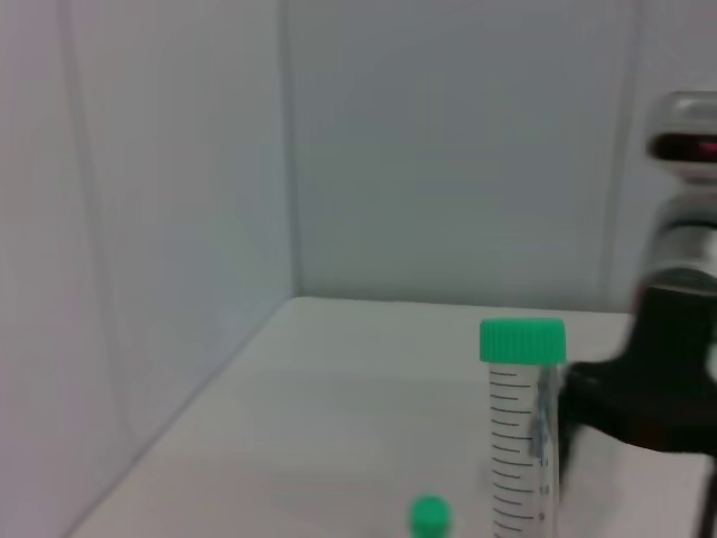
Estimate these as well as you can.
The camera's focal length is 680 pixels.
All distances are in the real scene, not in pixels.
1. How far do you reckon point <385, 283> is from point <289, 391>?
10.2 in.
2. What's the distance from my viewpoint to point <211, 448>?
23.1 in.
3. Which one's nearer, point <146, 443> or point <385, 283>?
Point <146, 443>.
4. Depth order question: does point <682, 299> come after point <532, 50> going away from the camera?
No.
5. Let me know the depth of point <577, 307>.
33.0 in.
6. How far away from the viewer does point <289, 391> sit?
26.3 in.
7. how far is point <577, 307> from point <146, 443> in real life
20.8 in.
